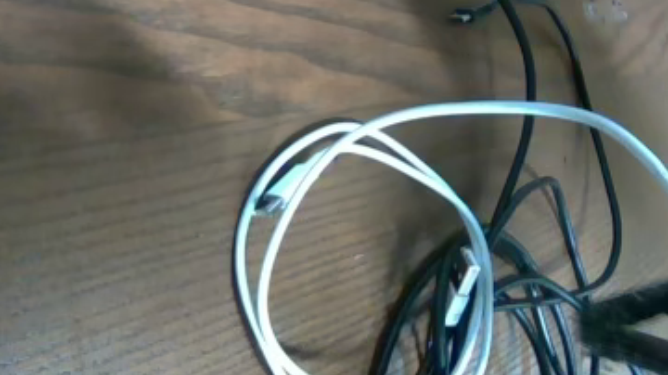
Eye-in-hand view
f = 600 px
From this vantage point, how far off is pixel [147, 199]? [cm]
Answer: In camera coordinates, pixel [147, 199] has a depth of 15.8cm.
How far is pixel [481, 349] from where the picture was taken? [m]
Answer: Pixel [481, 349] appears at a camera distance of 0.238m.
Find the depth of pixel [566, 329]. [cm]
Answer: The z-distance from the camera to pixel [566, 329] is 30.6cm.
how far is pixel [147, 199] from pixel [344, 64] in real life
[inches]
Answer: A string stretched from pixel [344, 64] to pixel [147, 199] would measure 3.8in.
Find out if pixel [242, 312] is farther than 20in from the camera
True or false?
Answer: false
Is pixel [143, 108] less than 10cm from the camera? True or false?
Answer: false
